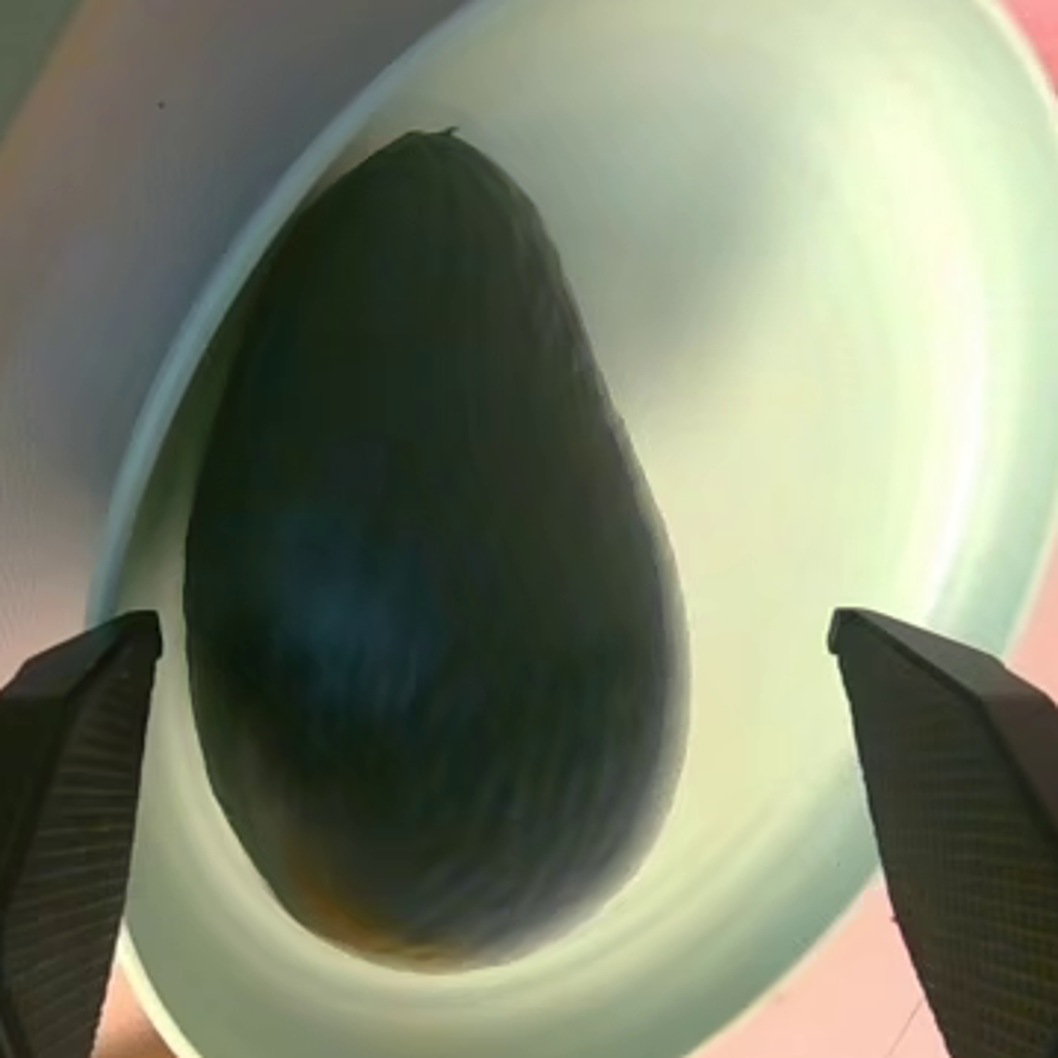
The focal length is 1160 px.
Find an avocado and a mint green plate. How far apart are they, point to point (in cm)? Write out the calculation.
Avocado: at (431, 584), depth ≈ 12.4 cm
Mint green plate: at (859, 375), depth ≈ 21.1 cm
Gap in the image plane ≈ 8.9 cm
Depth gap = 21.1 − 12.4 = 8.7 cm
Straight-line distance = √(gap in the image plane² + depth gap²) = √(8.9² + 8.7²) = 12.4 cm
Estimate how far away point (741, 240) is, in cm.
18.4
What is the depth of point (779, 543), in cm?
21.6
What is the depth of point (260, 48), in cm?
13.4
